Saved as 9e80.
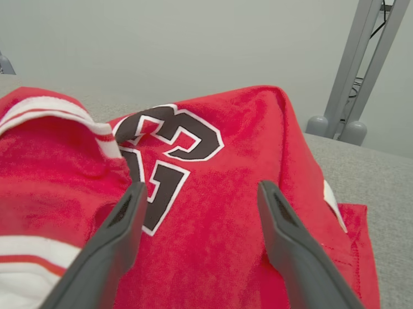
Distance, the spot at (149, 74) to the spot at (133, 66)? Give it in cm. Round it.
5 cm.

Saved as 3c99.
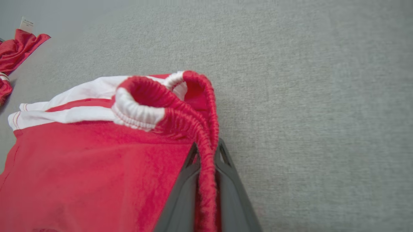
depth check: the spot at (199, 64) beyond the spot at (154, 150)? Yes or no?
Yes.

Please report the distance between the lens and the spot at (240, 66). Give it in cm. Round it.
15 cm.

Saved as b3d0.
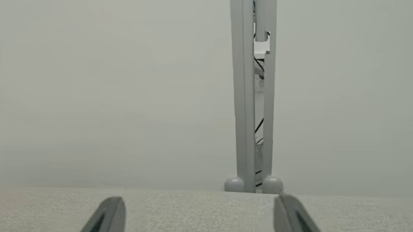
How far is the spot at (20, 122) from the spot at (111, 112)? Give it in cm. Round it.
20 cm.

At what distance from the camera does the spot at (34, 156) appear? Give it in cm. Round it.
76 cm.

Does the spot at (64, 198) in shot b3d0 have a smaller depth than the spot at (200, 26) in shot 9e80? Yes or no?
Yes.

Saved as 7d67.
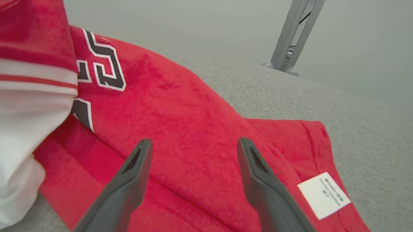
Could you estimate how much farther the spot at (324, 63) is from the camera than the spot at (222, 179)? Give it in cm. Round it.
43 cm.

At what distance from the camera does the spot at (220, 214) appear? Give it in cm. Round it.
14 cm.

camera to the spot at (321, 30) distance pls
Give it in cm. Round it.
53 cm.

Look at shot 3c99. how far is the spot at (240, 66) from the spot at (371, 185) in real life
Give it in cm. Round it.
13 cm.

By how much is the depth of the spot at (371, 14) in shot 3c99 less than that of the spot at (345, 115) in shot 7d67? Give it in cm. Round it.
13 cm.

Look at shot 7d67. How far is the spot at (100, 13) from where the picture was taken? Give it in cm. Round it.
72 cm.

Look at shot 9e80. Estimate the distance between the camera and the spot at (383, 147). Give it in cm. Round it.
55 cm.

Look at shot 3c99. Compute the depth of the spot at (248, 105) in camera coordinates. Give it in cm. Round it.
13 cm.

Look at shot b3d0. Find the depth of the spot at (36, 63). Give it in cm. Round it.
70 cm.

